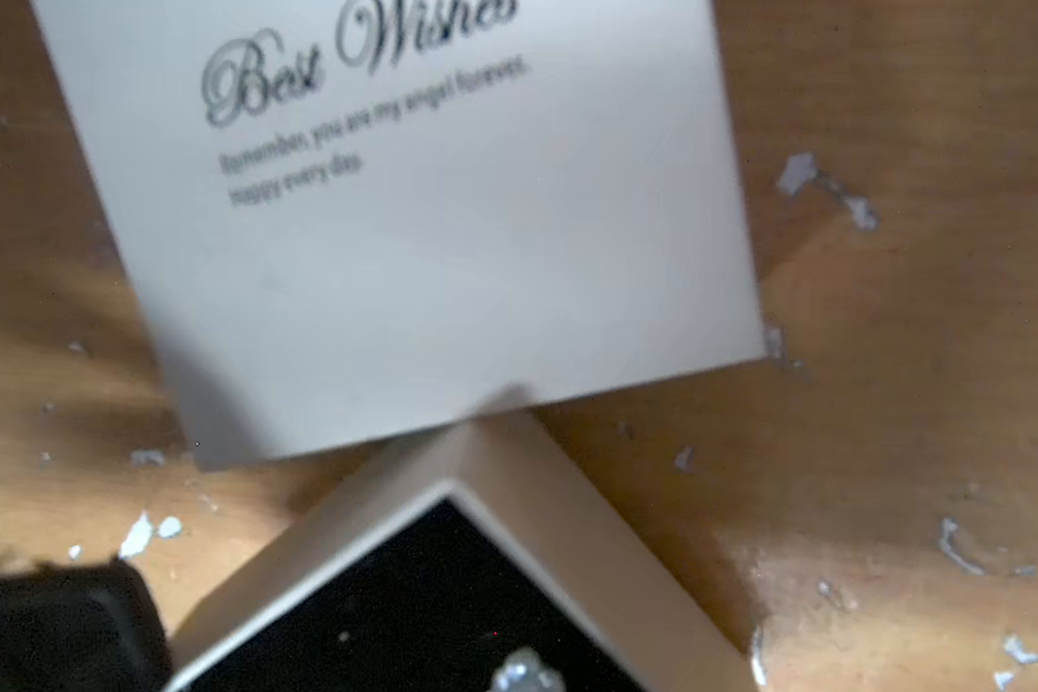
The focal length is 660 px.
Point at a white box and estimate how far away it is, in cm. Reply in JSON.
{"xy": [491, 240], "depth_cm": 7.6}
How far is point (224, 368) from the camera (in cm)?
8.8
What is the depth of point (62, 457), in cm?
14.4
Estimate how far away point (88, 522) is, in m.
0.148
